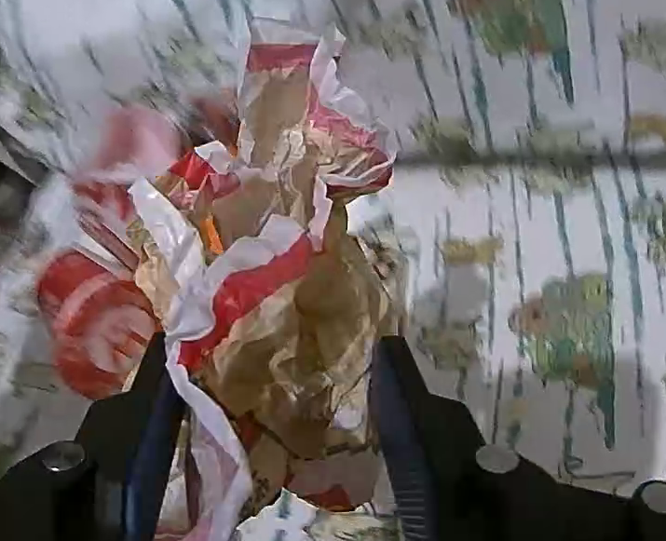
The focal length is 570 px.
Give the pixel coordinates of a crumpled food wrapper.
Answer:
(275, 250)

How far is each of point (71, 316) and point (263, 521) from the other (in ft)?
0.532

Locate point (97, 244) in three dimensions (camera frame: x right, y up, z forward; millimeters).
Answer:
(-198, 19, 454)

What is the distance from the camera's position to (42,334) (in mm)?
416

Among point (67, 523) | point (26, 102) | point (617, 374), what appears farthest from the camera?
point (26, 102)

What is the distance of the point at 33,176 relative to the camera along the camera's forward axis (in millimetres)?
529

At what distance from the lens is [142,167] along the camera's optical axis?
1.382 feet

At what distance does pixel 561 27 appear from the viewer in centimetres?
27.9

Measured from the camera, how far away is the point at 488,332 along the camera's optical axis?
0.337 m

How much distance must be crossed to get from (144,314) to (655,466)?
0.313 metres

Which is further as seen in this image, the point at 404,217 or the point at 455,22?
the point at 404,217

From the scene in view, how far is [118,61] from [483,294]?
0.297 m

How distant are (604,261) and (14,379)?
0.435 meters

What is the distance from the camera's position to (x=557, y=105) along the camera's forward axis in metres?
0.318

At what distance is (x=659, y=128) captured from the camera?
0.306 metres

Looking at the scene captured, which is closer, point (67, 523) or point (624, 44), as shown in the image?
point (67, 523)

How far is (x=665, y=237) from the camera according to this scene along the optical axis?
13.12 inches

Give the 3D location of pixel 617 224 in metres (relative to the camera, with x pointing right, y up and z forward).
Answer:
(0.190, 0.025, 0.349)
